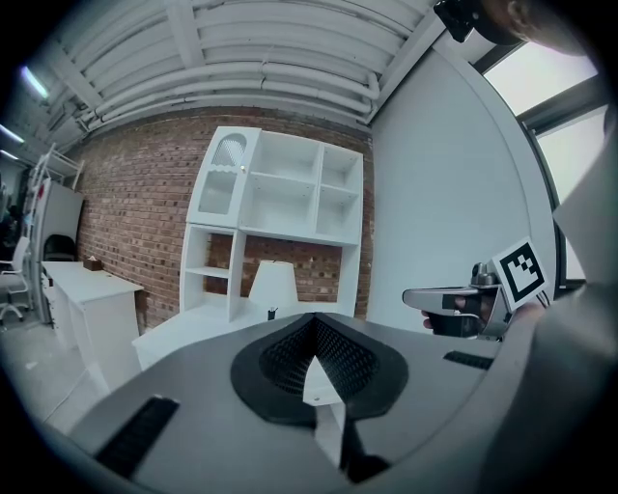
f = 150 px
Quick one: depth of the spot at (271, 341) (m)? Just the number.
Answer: 0.068
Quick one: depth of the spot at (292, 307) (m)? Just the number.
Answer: 0.943
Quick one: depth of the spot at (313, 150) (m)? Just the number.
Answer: 0.910
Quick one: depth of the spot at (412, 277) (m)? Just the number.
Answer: 0.781
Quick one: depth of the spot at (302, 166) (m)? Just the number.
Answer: 1.038
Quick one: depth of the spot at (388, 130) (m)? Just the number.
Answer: 1.050
